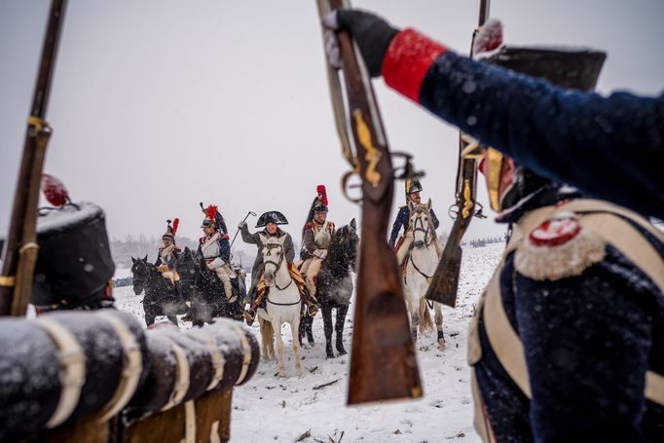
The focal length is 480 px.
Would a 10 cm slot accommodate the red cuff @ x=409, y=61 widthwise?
No.

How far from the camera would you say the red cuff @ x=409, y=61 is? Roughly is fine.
Roughly 119 cm.

